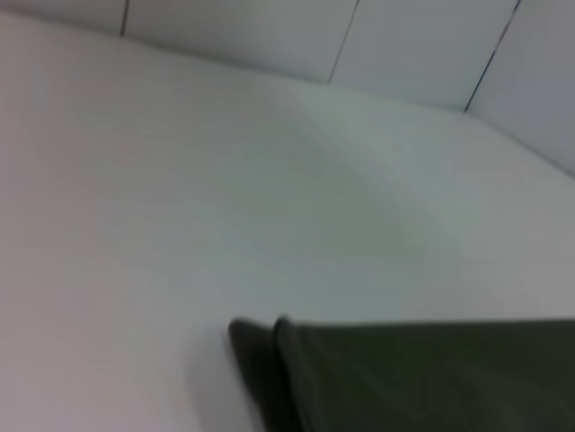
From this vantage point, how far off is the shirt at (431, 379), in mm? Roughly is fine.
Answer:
That's 379 millimeters.
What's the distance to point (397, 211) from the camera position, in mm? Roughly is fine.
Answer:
Point (397, 211) sits about 638 millimeters away.
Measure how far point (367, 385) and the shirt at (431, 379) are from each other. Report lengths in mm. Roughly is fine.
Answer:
About 55 millimeters.
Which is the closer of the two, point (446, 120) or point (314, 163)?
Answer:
That's point (314, 163).
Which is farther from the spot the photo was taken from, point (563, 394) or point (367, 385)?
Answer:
Point (563, 394) is further away.
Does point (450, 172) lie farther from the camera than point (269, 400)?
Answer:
yes
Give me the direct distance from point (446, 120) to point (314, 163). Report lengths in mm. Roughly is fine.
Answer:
Approximately 564 millimeters.
